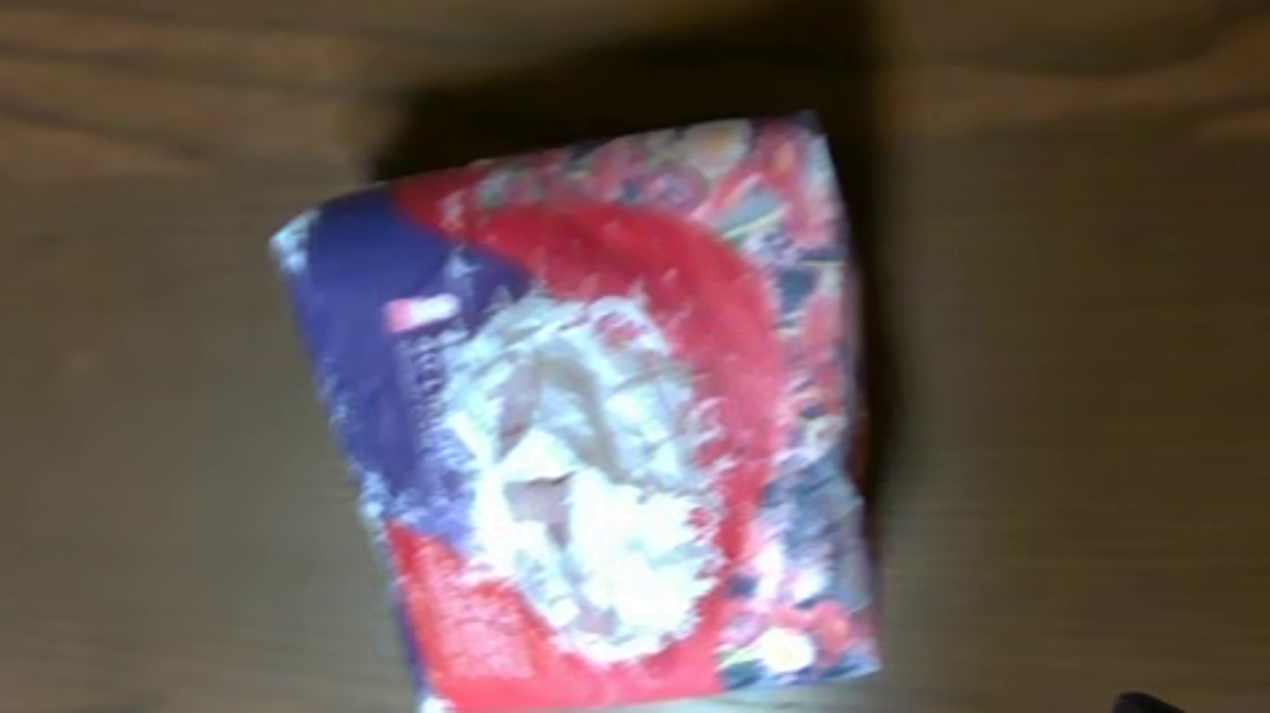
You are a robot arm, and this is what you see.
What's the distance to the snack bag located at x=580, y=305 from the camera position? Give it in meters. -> The snack bag located at x=580, y=305 sits about 0.176 m away.
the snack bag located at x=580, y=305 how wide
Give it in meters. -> I'd estimate 0.110 m.
